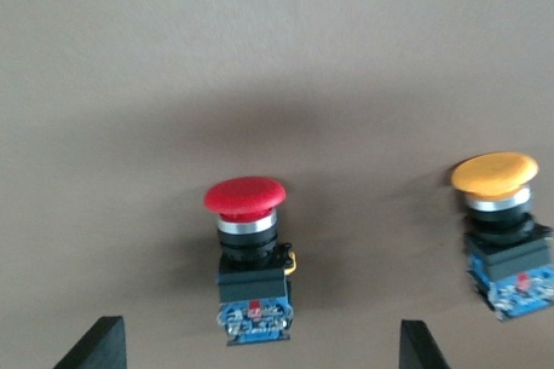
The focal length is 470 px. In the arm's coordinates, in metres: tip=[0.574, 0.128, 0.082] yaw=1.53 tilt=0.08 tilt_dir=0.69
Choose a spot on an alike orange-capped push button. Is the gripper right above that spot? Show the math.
Alike orange-capped push button: pixel (505, 230)
Spot straight below the gripper: (267, 262)
Error right in the image ≈ 0.118 m
Error up in the image ≈ 0.013 m
Image right, in the arm's axes = (cos(yaw), sin(yaw)) = (cos(1.53), sin(1.53)) = (0.041, 0.999)
Image up, in the arm's axes = (-sin(yaw), cos(yaw)) = (-0.999, 0.041)
Move = error right * image right + error up * image up = 0.118 * (0.041, 0.999) + 0.013 * (-0.999, 0.041) = (-0.008, 0.118) m
New position = tip + move = (0.574, 0.128) + (-0.008, 0.118) = (0.566, 0.246) m
Distance to move = sqrt((-0.008)^2 + 0.118^2) = 0.118 m
Lined up (within 0.02 m)? 0.118 >= 0.02, so no
